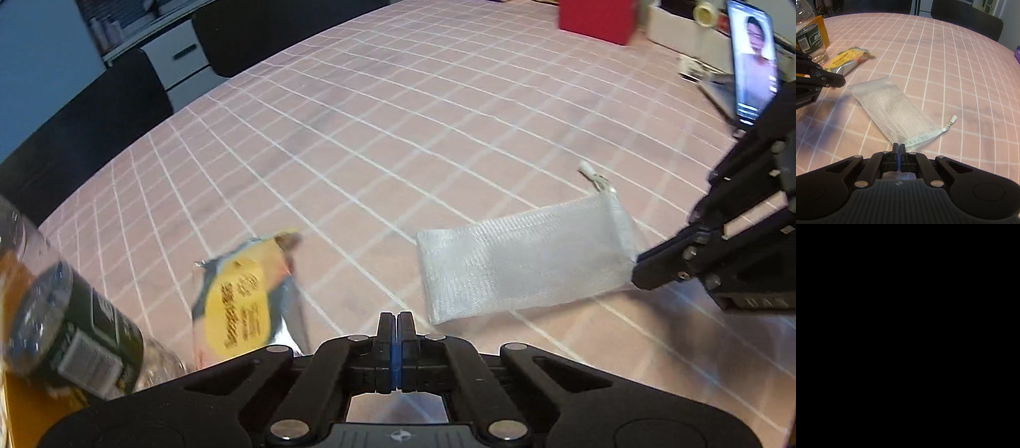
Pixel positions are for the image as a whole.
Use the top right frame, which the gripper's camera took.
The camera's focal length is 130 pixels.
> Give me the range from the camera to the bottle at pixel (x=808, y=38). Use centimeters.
17.6 centimeters
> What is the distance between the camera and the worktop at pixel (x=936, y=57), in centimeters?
31.9 centimeters
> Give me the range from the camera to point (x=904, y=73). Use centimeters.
27.1 centimeters
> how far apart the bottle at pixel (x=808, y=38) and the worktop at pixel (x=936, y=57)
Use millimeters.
314 millimeters
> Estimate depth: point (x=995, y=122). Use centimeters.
23.3 centimeters
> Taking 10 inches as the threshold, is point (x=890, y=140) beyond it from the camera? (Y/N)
N
